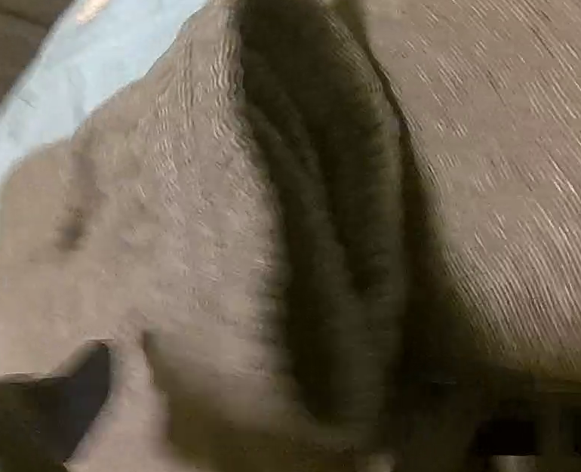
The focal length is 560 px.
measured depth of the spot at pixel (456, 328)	10.8 cm
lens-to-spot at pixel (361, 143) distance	11.3 cm
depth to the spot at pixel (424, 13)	13.3 cm
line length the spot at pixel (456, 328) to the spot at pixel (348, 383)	2.4 cm
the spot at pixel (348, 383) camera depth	10.4 cm
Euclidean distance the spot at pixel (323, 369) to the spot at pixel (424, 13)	9.0 cm
